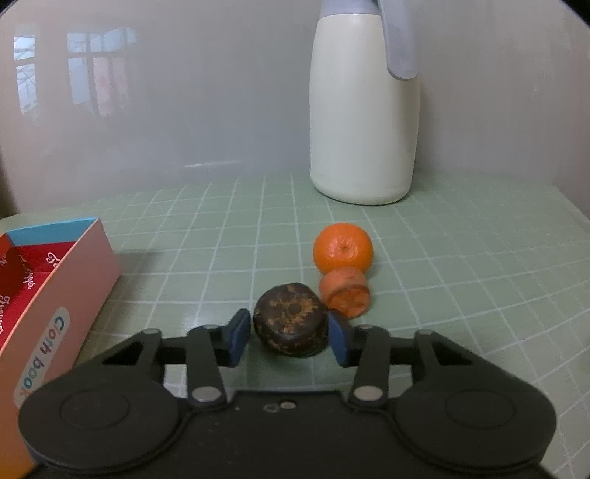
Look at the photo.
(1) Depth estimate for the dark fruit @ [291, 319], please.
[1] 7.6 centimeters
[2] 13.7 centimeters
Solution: 2
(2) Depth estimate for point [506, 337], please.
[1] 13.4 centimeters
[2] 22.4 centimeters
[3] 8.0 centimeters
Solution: 1
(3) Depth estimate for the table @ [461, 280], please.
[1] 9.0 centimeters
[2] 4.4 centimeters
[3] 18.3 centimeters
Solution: 3
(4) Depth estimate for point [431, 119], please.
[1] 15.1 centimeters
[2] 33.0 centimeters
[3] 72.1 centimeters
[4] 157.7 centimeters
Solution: 2
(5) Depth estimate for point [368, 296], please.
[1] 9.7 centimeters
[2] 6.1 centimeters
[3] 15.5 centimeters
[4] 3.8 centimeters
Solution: 3
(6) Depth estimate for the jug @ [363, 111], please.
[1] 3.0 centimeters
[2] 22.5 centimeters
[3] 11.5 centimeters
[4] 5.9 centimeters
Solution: 2
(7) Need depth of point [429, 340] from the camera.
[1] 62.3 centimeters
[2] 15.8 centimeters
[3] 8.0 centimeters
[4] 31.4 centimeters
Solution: 3
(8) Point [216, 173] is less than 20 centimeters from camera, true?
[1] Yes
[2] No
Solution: 2
